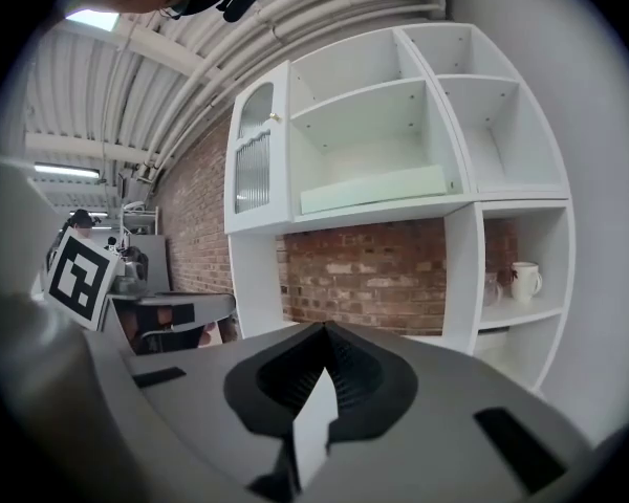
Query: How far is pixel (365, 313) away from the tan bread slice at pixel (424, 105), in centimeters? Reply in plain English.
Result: I don't see the tan bread slice anywhere in the frame.
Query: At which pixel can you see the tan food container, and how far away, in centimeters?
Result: The camera can't see the tan food container from here.
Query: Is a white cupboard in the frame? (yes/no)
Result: Yes
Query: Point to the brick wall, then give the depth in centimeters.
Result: (368, 267), 63.2 cm
